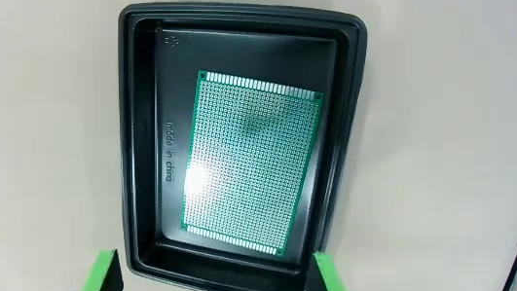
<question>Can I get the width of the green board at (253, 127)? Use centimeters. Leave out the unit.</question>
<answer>7.9</answer>
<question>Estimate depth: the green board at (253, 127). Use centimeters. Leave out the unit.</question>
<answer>22.2</answer>
